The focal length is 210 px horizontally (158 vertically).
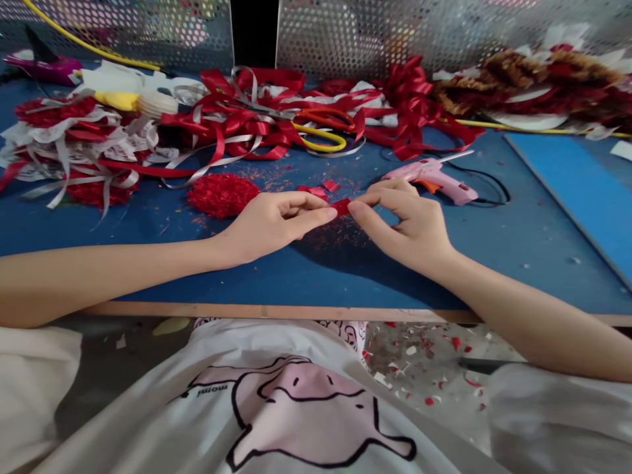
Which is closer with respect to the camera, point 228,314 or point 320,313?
point 228,314

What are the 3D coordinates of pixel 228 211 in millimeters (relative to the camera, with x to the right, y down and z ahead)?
(-109, -42, 243)

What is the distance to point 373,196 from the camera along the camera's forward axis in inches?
8.35

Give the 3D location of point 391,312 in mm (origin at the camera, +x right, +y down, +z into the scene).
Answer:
(81, 110, 247)

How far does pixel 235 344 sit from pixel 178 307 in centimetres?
18.8

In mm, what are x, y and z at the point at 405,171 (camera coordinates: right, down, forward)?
(125, -126, 324)

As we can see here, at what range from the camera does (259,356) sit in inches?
11.39

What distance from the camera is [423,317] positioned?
0.255 metres

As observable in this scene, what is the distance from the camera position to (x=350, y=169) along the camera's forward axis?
33.8 cm

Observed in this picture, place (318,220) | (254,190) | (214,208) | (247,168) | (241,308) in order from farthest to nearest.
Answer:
(247,168) > (254,190) > (214,208) > (241,308) > (318,220)

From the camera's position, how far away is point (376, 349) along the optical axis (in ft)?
3.435

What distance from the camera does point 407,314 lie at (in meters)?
0.252

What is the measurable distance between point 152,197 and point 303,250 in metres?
0.217

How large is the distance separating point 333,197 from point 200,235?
0.189 m

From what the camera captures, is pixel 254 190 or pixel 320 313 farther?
pixel 254 190

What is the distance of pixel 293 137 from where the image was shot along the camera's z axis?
1.045 feet

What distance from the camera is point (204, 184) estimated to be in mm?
244

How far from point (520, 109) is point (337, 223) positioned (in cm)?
48.7

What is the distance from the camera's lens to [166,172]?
251 mm

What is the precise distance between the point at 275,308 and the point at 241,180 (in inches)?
8.46

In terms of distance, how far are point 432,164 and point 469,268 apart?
224mm

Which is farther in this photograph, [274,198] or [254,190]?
[254,190]

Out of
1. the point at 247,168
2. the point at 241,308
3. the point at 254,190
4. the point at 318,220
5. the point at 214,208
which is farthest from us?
the point at 247,168
